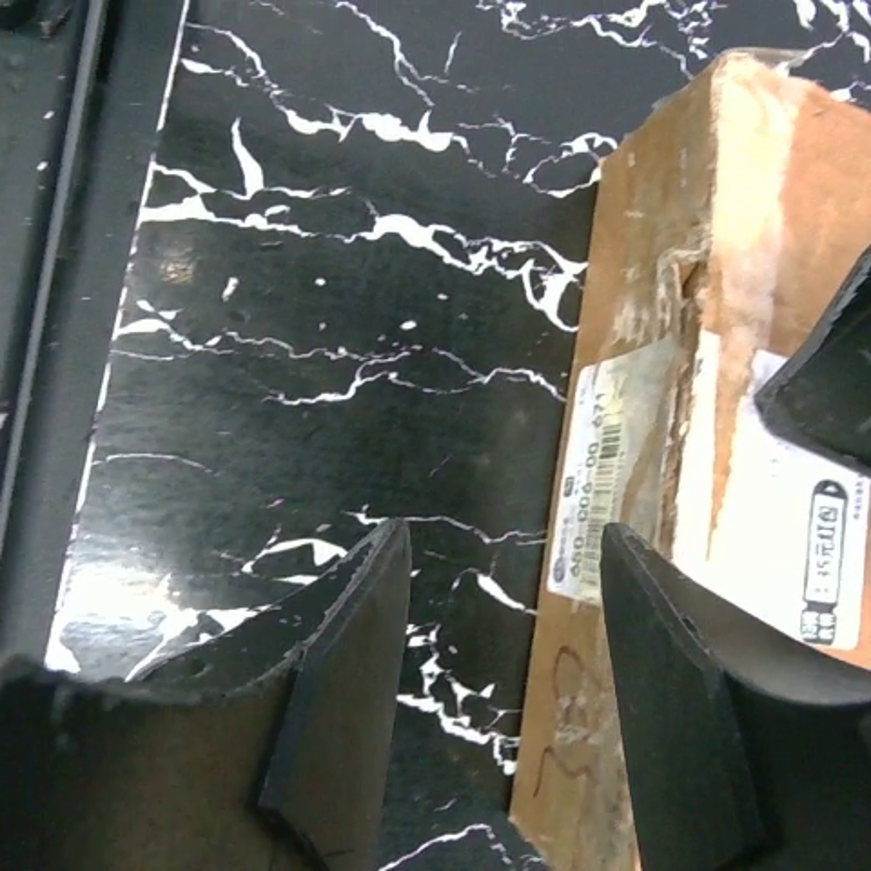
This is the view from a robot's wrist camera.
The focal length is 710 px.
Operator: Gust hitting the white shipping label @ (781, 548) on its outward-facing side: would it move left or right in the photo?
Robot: left
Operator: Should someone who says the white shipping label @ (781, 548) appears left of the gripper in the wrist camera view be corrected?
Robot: yes
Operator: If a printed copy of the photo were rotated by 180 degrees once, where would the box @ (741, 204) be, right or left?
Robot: left
